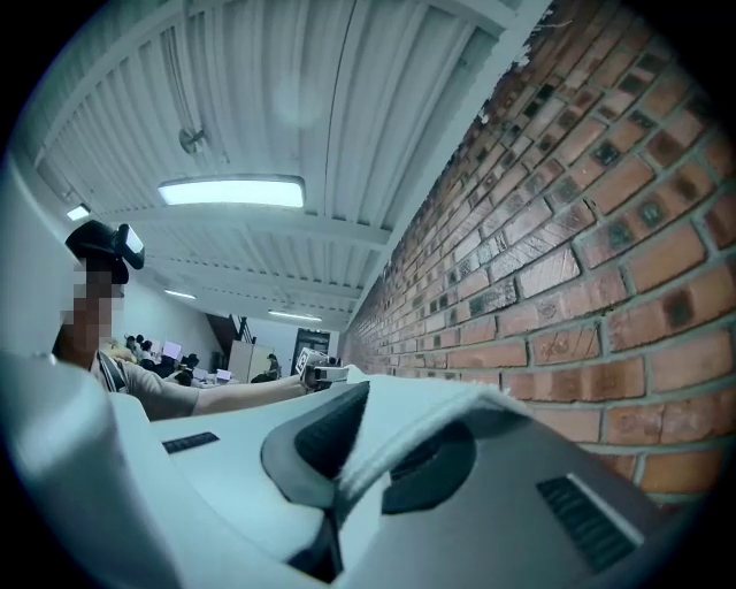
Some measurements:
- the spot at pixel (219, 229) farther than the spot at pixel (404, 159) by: 63.1 cm.
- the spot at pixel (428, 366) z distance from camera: 54.8 cm.
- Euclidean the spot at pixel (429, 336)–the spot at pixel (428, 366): 10.2 cm.
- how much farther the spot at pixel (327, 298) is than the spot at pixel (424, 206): 265.1 cm.
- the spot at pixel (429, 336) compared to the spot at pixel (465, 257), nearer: The spot at pixel (465, 257).
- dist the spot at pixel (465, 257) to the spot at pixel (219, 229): 249.0 cm.
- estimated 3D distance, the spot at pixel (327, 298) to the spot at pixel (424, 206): 293.2 cm.
